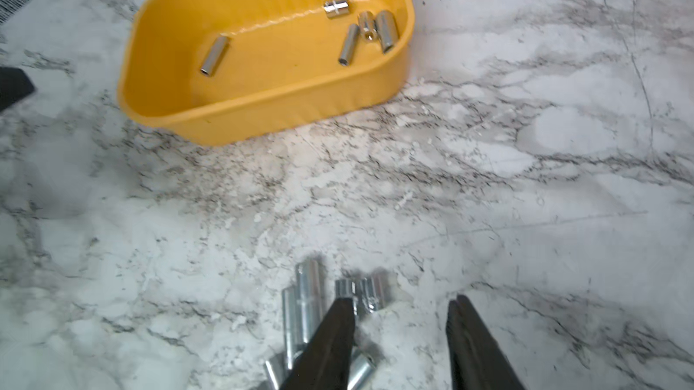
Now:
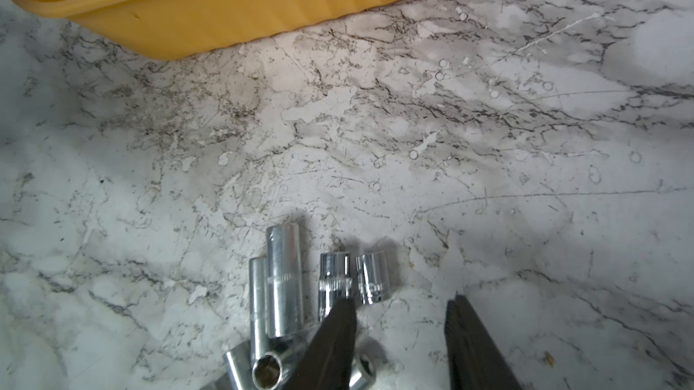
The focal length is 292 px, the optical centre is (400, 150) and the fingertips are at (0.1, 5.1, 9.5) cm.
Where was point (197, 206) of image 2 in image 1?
[237, 254]
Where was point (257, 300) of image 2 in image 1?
[288, 320]
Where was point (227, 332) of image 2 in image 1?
[262, 349]
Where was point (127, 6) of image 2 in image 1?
[205, 118]
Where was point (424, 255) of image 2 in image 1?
[408, 278]
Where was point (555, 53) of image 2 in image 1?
[487, 135]
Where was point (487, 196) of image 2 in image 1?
[448, 233]
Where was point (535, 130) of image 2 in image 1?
[476, 186]
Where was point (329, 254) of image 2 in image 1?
[341, 280]
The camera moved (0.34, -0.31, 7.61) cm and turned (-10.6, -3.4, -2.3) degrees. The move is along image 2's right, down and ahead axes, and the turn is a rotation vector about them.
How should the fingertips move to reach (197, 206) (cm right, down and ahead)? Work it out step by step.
Same point in image 1: (237, 254)
Lens distortion: small
Corrected for the turn = (237, 254) rotated by (10.6, 3.4, 2.3) degrees = (263, 188)
Disparity in x = 263 − 197 = 66 px
Pixels from centre = 263 − 400 = -137 px
Depth = (focal length × move right − pixels from centre × move ahead) ÷ disparity = (292 × 0.34 − (-137) × 7.61) ÷ 66 = (99.28 − (-1042.57)) ÷ 66 = 1141.85 ÷ 66 = 17.3 cm
Right of the camera ≈ -12.1 cm
Down from the camera ≈ 3.1 cm
Offset = (right, down, depth) − fingertips = (-12.1, 3.1, 17.3) − (0.1, 5.1, 9.5) = (-12.2, -2.0, 7.8) cm
Between the fingers? no
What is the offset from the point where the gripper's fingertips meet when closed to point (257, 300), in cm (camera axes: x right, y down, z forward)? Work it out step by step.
Same point in image 1: (288, 320)
Lens distortion: small
Corrected for the turn = (288, 320) rotated by (10.6, 3.4, 2.3) degrees = (311, 248)
Disparity in x = 311 − 257 = 54 px
Pixels from centre = 311 − 400 = -89 px
Depth = (focal length × move right − pixels from centre × move ahead) ÷ disparity = (292 × 0.34 − (-89) × 7.61) ÷ 54 = (99.28 − (-677.29)) ÷ 54 = 776.57 ÷ 54 = 14.4 cm
Right of the camera ≈ -7.1 cm
Down from the camera ≈ 7.0 cm
Offset = (right, down, depth) − fingertips = (-7.1, 7.0, 14.4) − (0.1, 5.1, 9.5) = (-7.2, 1.9, 4.9) cm
Between the fingers? no
